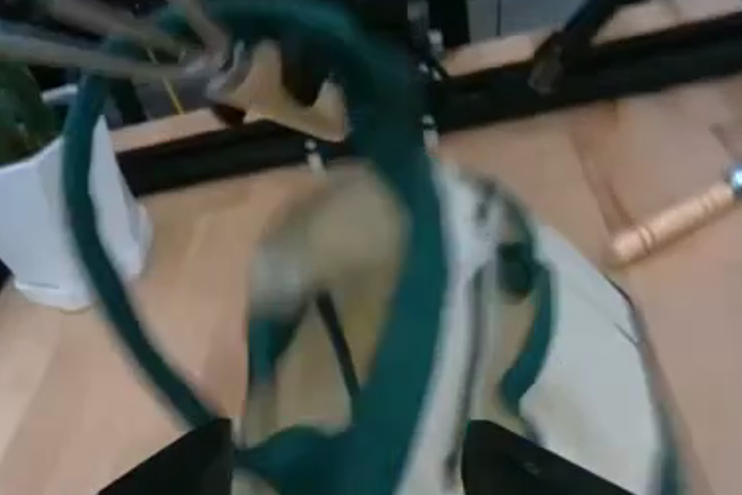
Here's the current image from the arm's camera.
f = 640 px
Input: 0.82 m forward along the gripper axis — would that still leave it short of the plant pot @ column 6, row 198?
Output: no
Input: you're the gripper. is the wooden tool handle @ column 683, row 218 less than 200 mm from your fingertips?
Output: no
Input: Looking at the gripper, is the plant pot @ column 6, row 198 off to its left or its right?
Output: left
